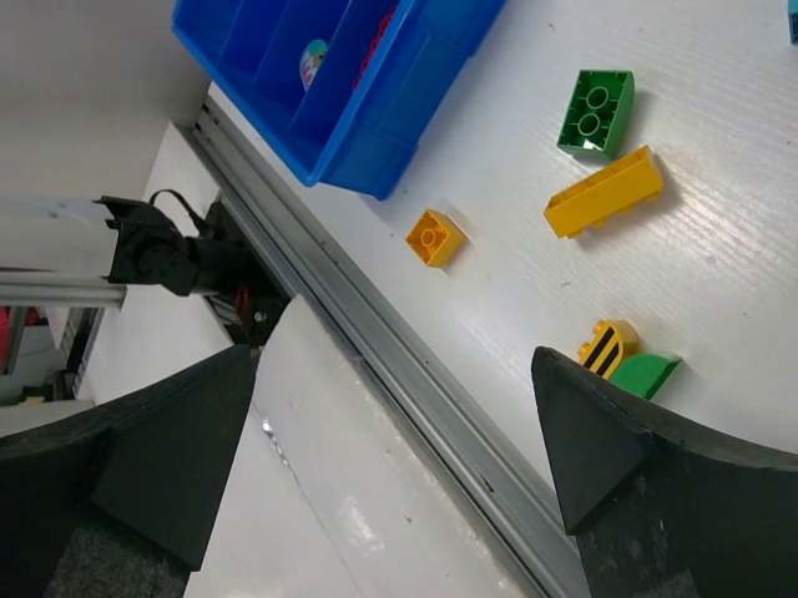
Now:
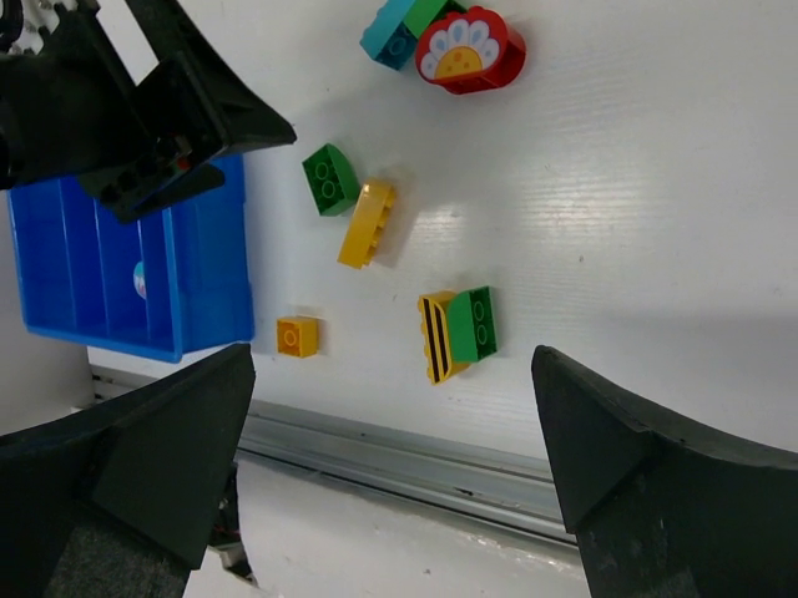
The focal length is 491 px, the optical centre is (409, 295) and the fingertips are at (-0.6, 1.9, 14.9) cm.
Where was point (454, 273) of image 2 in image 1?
[652, 313]
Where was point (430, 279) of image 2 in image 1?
[620, 299]
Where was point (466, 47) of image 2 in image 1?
out of view
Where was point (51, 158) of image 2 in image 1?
out of view
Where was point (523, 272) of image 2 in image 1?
[735, 377]
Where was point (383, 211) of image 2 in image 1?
[636, 201]
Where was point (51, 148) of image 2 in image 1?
out of view
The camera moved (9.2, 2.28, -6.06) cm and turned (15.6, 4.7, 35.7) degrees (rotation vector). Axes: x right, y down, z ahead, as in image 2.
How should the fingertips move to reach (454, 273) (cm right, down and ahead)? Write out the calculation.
Same point in image 1: (652, 313)
Lens distortion: small
With the camera's turn undone = (652, 313) rotated by (-15.6, -4.7, -35.7) degrees = (613, 307)
Parallax in x = 613 - 454 = 159 px
Pixels from centre = 613 - 409 = 204 px
Depth = (focal length * move right - pixels from centre * move ahead) / parallax = (491 * 9.2 - 204 * (-6.06)) / 159 = (4517.2 - (-1236.24)) / 159 = 5753.44 / 159 = 36.2 cm
Right of the camera = (x - centre x) * depth / focal length = (454 - 409) * 36.2 / 491 = 3.3 cm
Down from the camera = (y - centre y) * depth / focal length = (273 - 295) * 36.2 / 491 = -1.6 cm
Offset = (right, down, depth) - fingertips = (3.3, -1.6, 36.2) - (-0.6, 1.9, 14.9) = (3.9, -3.5, 21.3) cm
Is that point where the fingertips would close? no
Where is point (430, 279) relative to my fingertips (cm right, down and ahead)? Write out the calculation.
Same point in image 1: (620, 299)
Lens distortion: small
With the camera's turn undone = (620, 299) rotated by (-15.6, -4.7, -35.7) degrees = (581, 314)
Parallax in x = 581 - 430 = 151 px
Pixels from centre = 581 - 409 = 172 px
Depth = (focal length * move right - pixels from centre * move ahead) / parallax = (491 * 9.2 - 172 * (-6.06)) / 151 = (4517.2 - (-1042.32)) / 151 = 5559.52 / 151 = 36.8 cm
Right of the camera = (x - centre x) * depth / focal length = (430 - 409) * 36.8 / 491 = 1.6 cm
Down from the camera = (y - centre y) * depth / focal length = (279 - 295) * 36.8 / 491 = -1.2 cm
Offset = (right, down, depth) - fingertips = (1.6, -1.2, 36.8) - (-0.6, 1.9, 14.9) = (2.2, -3.1, 21.9) cm
Is that point where the fingertips would close? no
